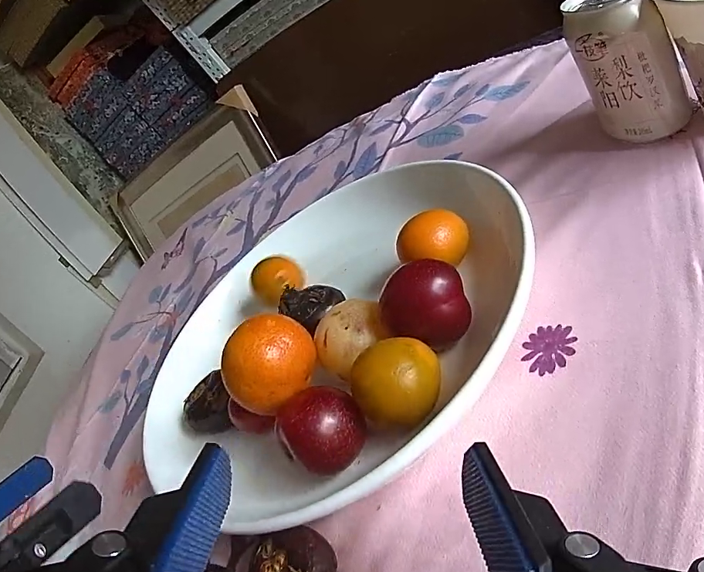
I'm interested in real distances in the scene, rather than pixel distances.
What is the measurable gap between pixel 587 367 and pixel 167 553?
0.535 feet

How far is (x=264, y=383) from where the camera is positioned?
0.199m

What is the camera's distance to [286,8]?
3.465ft

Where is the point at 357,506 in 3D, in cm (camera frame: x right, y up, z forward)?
(0.3, -9.4, 18.8)

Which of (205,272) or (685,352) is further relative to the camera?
(205,272)

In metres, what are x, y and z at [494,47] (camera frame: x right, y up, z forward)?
(0.318, 0.544, 0.946)

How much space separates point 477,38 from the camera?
3.096 feet

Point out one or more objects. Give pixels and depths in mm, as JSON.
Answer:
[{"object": "drink can", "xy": [627, 65], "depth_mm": 210}]

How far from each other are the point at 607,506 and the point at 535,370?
0.069m

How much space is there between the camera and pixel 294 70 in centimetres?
111.6

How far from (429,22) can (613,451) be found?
1050 millimetres

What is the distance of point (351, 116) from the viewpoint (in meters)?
1.154

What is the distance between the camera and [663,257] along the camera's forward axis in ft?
0.593

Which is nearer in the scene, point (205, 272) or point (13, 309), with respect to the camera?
point (205, 272)

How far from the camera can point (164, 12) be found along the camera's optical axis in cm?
105.8

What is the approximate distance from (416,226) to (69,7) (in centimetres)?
155.6

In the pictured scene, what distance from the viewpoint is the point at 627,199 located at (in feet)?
0.720

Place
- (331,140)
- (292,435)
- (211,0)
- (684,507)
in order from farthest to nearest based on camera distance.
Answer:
(211,0) → (331,140) → (292,435) → (684,507)
